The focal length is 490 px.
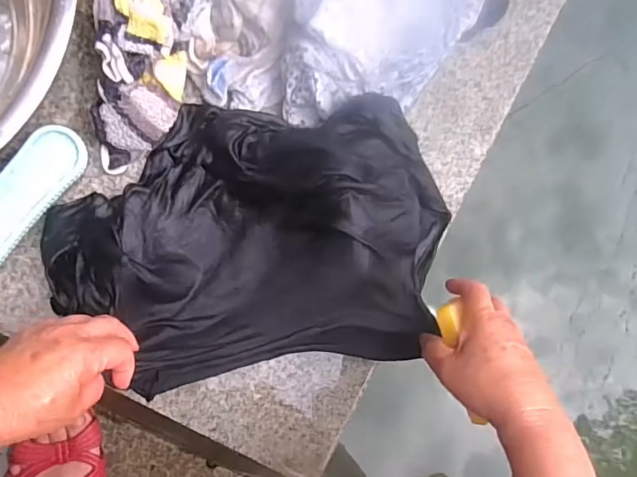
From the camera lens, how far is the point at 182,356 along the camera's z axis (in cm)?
42.6

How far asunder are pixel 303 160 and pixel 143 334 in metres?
0.22

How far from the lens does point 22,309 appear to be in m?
0.42

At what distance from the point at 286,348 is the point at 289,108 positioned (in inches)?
9.46

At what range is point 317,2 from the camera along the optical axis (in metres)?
0.44

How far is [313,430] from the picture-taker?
1.646 ft

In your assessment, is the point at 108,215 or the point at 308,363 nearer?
the point at 108,215

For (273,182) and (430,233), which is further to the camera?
(430,233)

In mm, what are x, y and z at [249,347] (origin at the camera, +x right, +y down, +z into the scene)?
(-69, 106, 465)

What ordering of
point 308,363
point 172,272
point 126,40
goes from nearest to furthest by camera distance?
1. point 126,40
2. point 172,272
3. point 308,363

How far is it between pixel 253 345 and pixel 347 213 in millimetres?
154

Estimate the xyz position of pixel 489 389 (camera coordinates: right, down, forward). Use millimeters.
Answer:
(125, 115, 386)

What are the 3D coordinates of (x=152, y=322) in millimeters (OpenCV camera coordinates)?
(-157, 80, 437)

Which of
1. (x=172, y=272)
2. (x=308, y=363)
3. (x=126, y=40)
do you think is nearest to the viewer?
(x=126, y=40)

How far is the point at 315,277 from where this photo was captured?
485 millimetres

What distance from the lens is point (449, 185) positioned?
56.3 cm

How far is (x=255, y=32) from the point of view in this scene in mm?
469

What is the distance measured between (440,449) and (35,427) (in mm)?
1224

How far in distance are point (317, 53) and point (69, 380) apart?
0.34m

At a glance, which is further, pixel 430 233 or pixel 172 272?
pixel 430 233

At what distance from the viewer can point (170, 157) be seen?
472 millimetres

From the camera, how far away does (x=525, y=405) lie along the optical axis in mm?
375

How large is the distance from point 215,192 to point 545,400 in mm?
328
